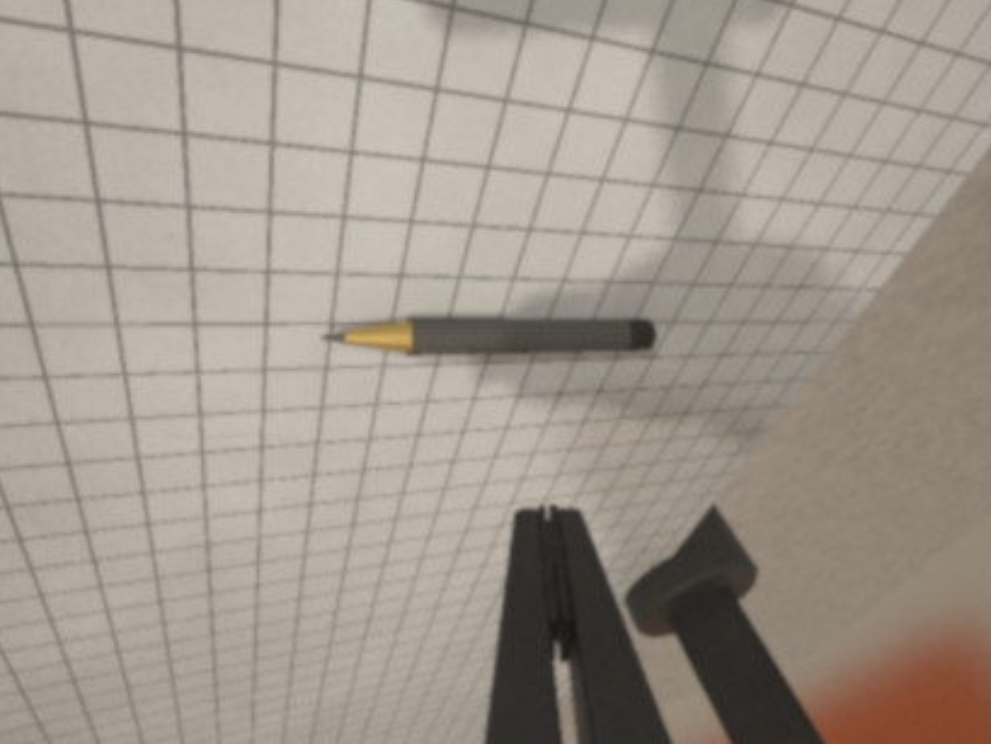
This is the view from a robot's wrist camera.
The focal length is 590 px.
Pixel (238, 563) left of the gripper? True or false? True.
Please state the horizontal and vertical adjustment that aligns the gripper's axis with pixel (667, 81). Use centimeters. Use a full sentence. Pointing the fingers straight at pixel (667, 81) calls for a shift of 3.7cm right and 7.1cm up.
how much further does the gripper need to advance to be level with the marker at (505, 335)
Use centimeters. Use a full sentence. The gripper's remaining advance to be level with the marker at (505, 335) is 7.7cm.
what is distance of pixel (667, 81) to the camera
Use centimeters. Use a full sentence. The range from the camera to pixel (667, 81) is 15.7cm.
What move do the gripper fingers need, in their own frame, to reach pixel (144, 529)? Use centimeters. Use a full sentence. Relative to the jaws and in their own frame, pixel (144, 529) is 13.1cm left, 7.1cm down and 6.3cm forward.
